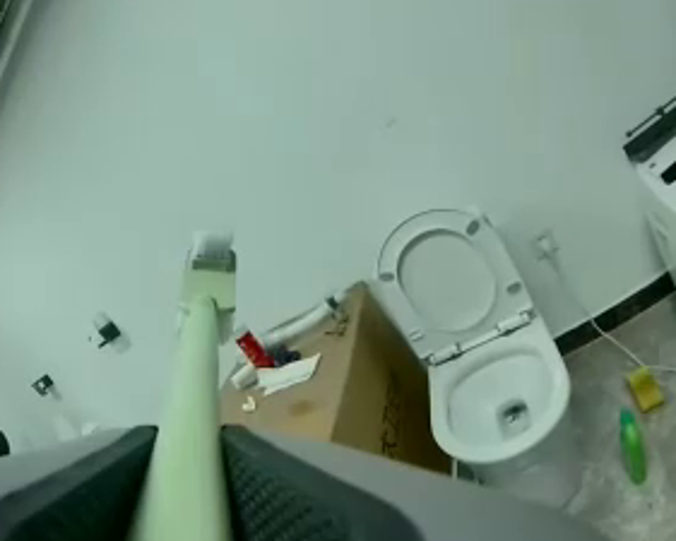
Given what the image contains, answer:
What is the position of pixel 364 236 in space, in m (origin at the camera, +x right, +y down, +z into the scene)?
(0.094, -0.116, 1.317)

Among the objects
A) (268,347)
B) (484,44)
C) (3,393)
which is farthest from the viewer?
(3,393)

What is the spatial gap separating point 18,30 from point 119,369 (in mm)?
1933

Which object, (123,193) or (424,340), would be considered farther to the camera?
(123,193)

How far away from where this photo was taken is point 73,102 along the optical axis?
120.8 centimetres

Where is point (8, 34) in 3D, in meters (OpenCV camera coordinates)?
(-1.423, -1.131, 0.993)

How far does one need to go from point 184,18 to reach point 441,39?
88.5cm

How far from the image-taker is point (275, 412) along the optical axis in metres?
0.96

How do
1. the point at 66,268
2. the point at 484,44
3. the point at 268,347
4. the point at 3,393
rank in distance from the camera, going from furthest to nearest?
the point at 3,393 → the point at 66,268 → the point at 268,347 → the point at 484,44

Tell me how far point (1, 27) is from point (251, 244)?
5.351 feet

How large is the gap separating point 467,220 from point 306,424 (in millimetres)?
657

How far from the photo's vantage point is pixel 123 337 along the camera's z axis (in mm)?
1704

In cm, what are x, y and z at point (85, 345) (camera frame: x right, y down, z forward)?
(-146.5, 48.9, 179.0)

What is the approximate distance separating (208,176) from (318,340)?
28.78 inches

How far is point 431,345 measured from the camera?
1141 mm

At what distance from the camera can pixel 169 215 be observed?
1.38 metres

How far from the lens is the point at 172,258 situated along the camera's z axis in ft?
4.80

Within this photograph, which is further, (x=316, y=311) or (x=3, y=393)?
(x=3, y=393)

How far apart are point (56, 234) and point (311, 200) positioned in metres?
1.39

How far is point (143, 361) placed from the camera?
1.75 metres

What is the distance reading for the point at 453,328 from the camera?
1115 millimetres

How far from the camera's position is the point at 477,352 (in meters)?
1.11
